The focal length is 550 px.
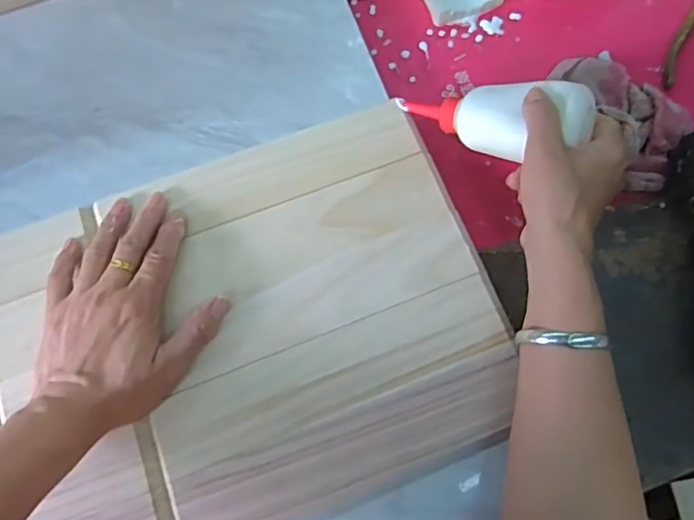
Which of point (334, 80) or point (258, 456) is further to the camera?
point (334, 80)

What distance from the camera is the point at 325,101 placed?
1.593 ft

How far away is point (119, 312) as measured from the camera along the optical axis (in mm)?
402

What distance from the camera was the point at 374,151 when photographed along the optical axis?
0.470 m

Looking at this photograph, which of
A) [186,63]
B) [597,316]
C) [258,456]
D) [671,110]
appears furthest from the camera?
[186,63]

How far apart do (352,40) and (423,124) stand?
0.103m

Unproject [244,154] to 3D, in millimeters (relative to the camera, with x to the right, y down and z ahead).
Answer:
(-85, -90, 472)

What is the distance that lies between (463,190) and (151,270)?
26.1 cm

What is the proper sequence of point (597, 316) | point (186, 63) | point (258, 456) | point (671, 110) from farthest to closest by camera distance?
1. point (186, 63)
2. point (671, 110)
3. point (258, 456)
4. point (597, 316)

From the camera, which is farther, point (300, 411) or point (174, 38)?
point (174, 38)

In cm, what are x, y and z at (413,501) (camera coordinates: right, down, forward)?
(4.8, 17.1, 39.5)

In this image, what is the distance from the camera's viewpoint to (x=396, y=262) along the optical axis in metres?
0.437

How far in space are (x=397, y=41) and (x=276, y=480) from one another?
40.3 cm

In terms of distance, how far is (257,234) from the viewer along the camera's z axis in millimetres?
457

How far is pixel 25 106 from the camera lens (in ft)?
1.653

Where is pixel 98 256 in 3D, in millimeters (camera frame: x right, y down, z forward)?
(-183, -3, 427)

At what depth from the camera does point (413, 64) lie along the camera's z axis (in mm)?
519

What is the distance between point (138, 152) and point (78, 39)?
126mm

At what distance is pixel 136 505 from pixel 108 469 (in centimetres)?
3.2

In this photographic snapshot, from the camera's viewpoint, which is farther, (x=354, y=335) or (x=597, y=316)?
(x=354, y=335)

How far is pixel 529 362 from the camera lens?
359 mm

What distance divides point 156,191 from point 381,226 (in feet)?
0.613

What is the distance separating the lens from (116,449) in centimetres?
41.3
